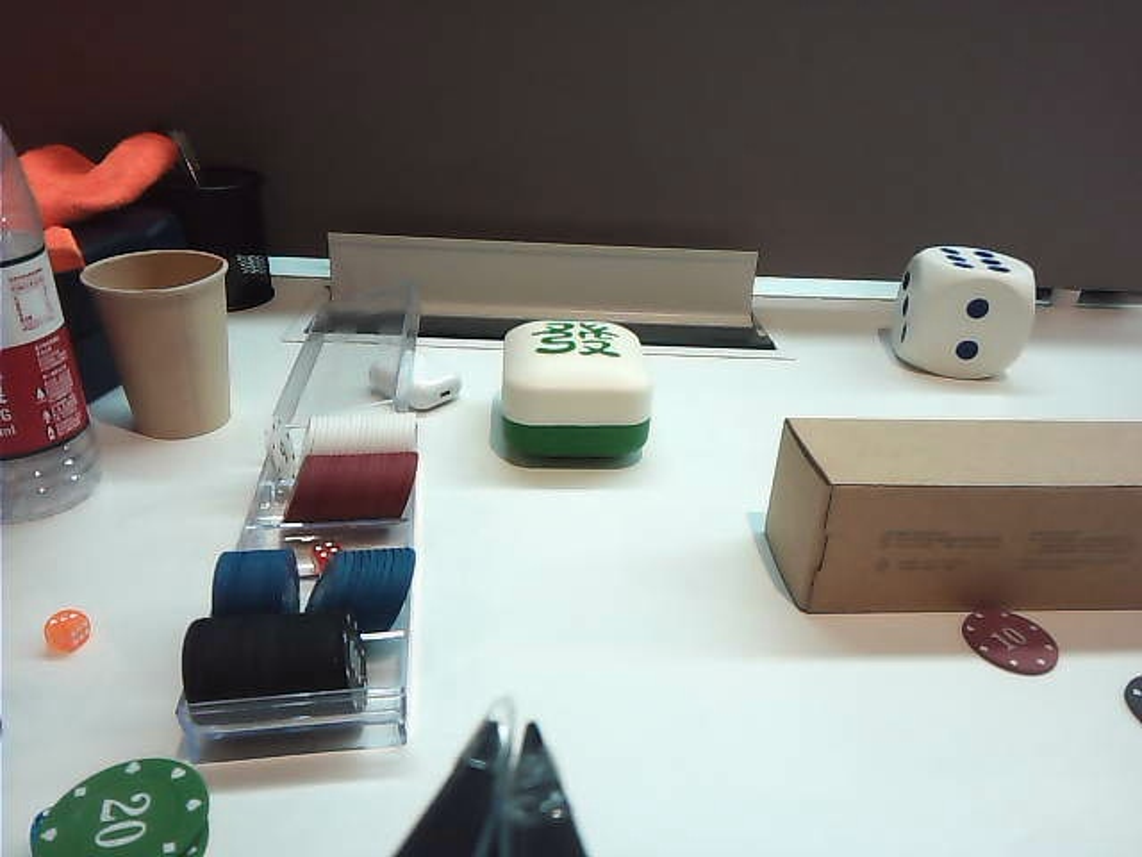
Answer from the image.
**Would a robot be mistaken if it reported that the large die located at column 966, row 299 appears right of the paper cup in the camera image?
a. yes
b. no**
b

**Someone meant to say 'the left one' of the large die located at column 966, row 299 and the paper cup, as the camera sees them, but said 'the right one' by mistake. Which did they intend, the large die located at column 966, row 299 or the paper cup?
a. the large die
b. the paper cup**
b

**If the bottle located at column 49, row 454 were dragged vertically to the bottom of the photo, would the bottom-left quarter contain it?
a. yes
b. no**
a

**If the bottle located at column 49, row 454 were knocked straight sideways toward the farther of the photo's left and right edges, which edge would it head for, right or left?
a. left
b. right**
b

